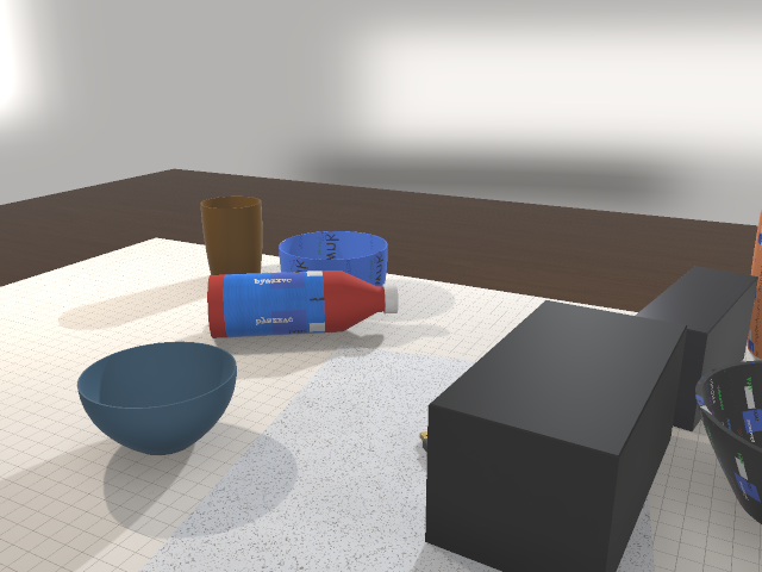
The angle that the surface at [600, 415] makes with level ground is 0 deg.
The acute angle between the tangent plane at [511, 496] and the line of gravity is 0 deg.
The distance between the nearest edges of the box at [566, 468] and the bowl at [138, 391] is 6 inches.
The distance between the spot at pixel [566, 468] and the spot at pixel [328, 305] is 15 inches.
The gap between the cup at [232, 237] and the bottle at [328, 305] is 5 inches.
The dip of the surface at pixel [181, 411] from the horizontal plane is 83 deg.
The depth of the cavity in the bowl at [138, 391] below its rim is 2 inches.
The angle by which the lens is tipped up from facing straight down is 71 deg.
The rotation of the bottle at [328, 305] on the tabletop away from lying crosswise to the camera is 7 deg.
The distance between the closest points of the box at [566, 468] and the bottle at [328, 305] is 8 inches.
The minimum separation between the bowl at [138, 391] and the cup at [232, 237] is 12 inches.
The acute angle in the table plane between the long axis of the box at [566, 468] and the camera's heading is 31 deg.
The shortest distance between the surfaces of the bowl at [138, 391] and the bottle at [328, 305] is 4 inches.
